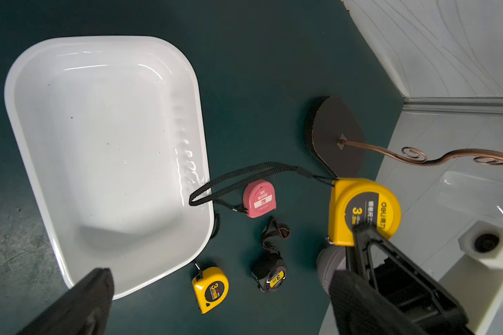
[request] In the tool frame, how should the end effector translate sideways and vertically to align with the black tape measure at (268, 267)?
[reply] Right by 8.3 cm / down by 27.5 cm.
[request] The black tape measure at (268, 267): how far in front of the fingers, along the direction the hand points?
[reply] 22.4 cm.
